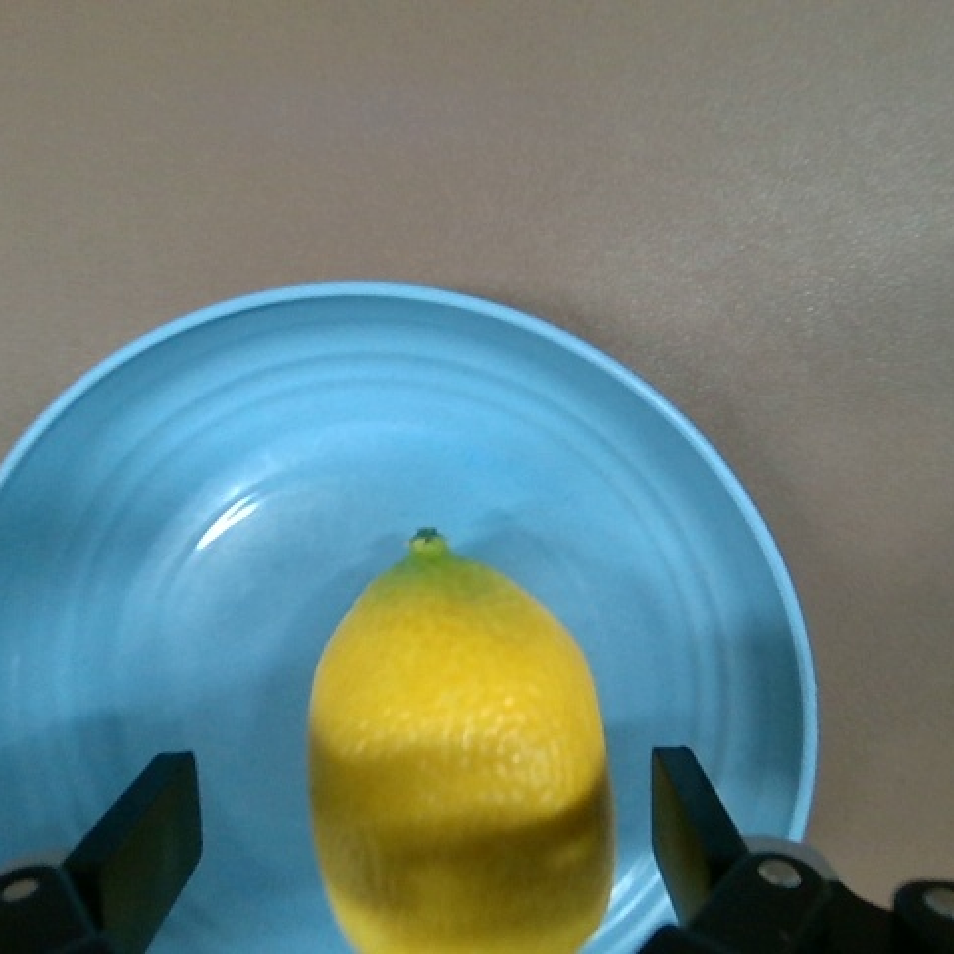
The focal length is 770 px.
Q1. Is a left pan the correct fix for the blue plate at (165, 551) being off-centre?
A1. Yes.

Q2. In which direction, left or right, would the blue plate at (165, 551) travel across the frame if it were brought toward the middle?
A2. Right.

